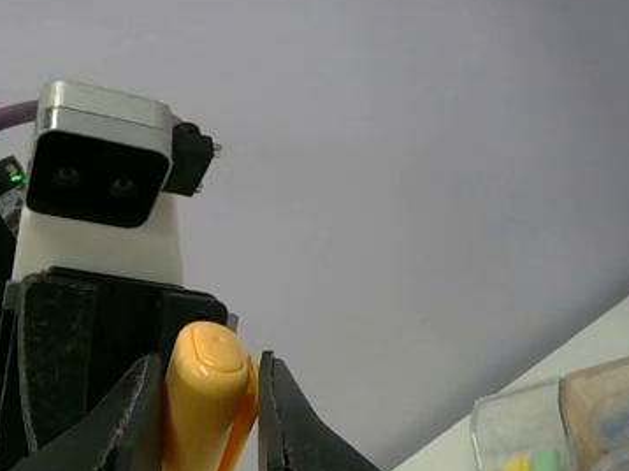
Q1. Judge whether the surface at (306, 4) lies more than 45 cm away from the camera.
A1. Yes

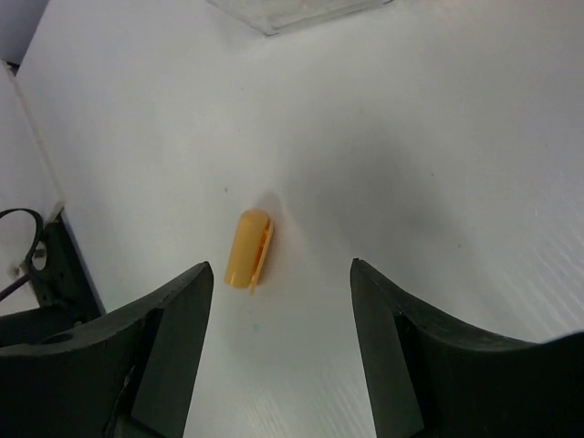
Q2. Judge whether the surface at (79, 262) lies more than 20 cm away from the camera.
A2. Yes

